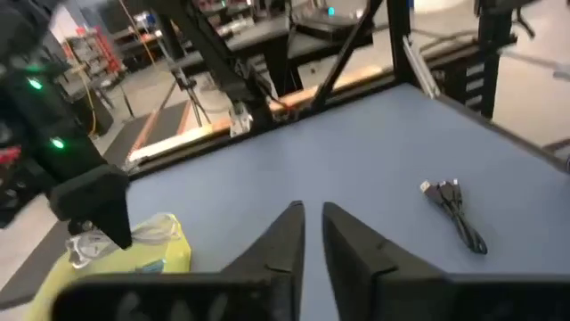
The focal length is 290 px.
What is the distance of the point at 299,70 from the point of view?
108.9 cm

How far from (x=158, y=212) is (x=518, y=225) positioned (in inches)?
22.64

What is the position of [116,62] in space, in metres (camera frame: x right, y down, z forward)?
(-2.892, -1.693, 4.822)

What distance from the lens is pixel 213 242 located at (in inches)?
17.84

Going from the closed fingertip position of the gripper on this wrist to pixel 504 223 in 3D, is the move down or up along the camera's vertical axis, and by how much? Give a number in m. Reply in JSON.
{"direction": "down", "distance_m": 0.052}

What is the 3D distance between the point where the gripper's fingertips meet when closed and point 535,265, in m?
0.31

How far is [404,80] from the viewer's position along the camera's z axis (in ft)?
2.25

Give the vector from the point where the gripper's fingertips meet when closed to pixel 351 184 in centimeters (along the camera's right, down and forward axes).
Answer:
(9.3, 1.5, 35.7)

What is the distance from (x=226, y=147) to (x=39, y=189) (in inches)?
17.26

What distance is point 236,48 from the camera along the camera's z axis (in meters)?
0.98

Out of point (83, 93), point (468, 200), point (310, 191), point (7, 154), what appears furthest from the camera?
point (83, 93)

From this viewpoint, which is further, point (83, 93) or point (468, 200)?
point (83, 93)

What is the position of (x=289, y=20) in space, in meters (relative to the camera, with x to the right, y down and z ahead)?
(0.005, -0.545, 1.095)

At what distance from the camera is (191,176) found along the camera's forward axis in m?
0.64

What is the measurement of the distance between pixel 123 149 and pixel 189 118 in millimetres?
792

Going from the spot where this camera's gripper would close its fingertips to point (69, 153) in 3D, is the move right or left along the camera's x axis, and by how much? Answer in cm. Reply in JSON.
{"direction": "left", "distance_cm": 23.1}

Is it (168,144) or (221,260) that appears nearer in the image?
(221,260)

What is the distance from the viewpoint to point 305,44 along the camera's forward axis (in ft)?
3.36

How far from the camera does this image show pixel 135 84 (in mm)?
5150

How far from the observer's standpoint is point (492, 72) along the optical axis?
709mm

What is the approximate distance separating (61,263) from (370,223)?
457 mm

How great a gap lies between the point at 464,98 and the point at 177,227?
73.4cm

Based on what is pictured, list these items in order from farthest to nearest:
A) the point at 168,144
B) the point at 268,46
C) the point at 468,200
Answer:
the point at 268,46, the point at 168,144, the point at 468,200

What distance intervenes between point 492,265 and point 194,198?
48.4 cm

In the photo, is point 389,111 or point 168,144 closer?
point 389,111

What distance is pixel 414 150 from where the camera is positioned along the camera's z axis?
0.49 m

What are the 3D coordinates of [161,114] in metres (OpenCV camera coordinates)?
(-1.661, -0.642, 3.791)
